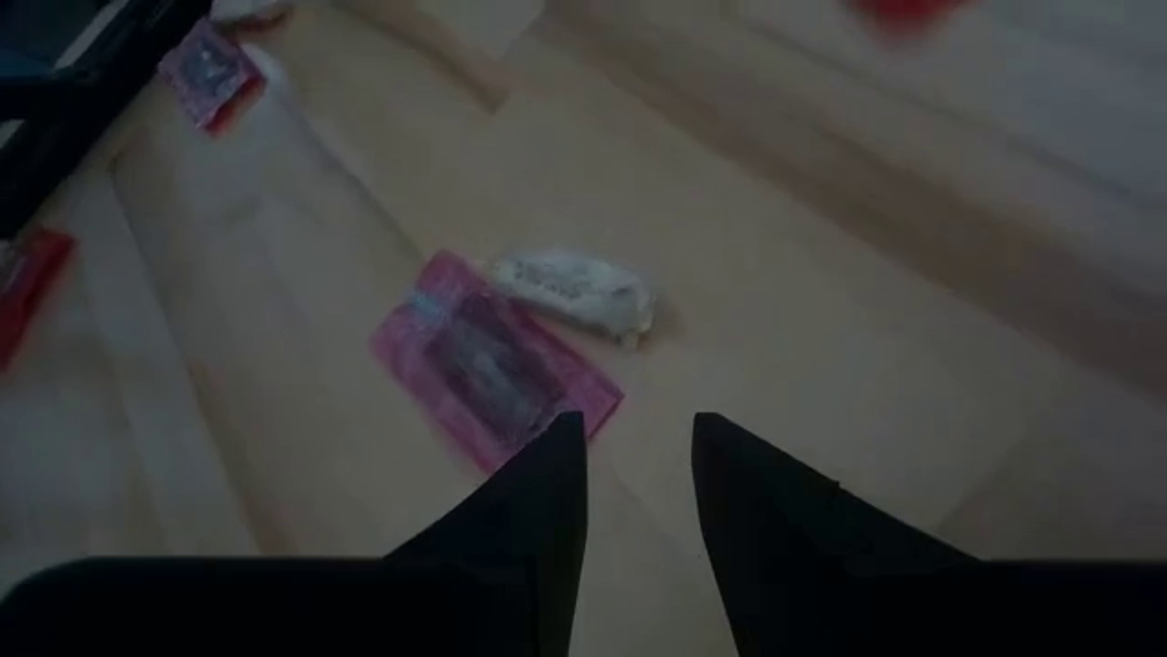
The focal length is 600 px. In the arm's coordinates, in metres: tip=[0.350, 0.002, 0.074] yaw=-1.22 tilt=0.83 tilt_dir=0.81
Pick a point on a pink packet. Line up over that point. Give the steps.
Pink packet: pixel (487, 371)
Where the gripper would land: (746, 486)
Offset right in the image: about -0.094 m
Offset up in the image: about 0.047 m
Image right, in the arm's axes = (cos(yaw), sin(yaw)) = (cos(-1.22), sin(-1.22)) = (0.344, -0.939)
Image up, in the arm's axes = (-sin(yaw), cos(yaw)) = (0.939, 0.344)
Move = offset right * image right + offset up * image up = -0.094 * (0.344, -0.939) + 0.047 * (0.939, 0.344) = (0.012, 0.104) m
Target = tip + move = (0.350, 0.002) + (0.012, 0.104) = (0.362, 0.106) m
Distance to move = sqrt(0.012^2 + 0.104^2) = 0.105 m
Lined up before the move (within 0.02 m)? 0.105 >= 0.02, so no
